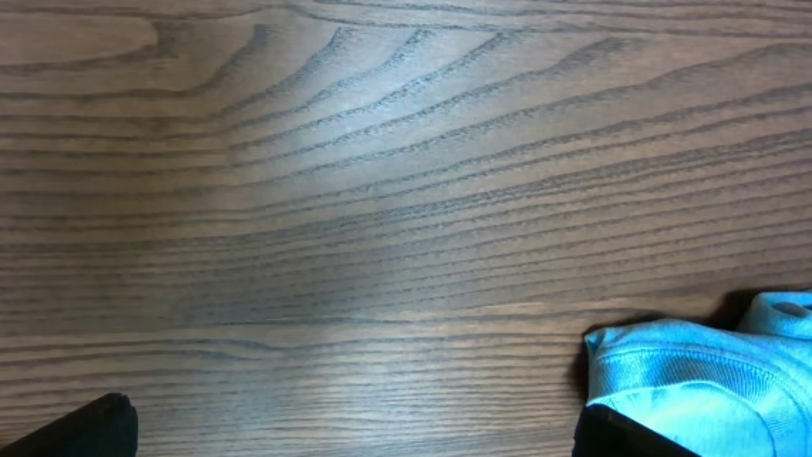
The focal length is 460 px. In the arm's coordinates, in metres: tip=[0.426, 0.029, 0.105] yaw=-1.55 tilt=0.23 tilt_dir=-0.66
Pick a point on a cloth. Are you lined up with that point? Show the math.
Cloth: pixel (713, 385)
Going straight down, the gripper lands at: (319, 264)
Gap right in the image ≈ 0.181 m
Gap up in the image ≈ -0.057 m
Image right, in the arm's axes = (cos(yaw), sin(yaw)) = (cos(-1.55), sin(-1.55)) = (0.021, -1.000)
Image up, in the arm's axes = (-sin(yaw), cos(yaw)) = (1.000, 0.021)
Move = gap right · image right + gap up · image up = 0.181 · (0.021, -1.000) + (-0.057) · (1.000, 0.021) = (-0.053, -0.182) m
New position = tip + move = (0.426, 0.029) + (-0.053, -0.182) = (0.373, -0.153) m
Length of the move = √((-0.053)² + (-0.182)²) = 0.190 m
Lined up (within 0.02 m)? 0.190 ≥ 0.02, so no
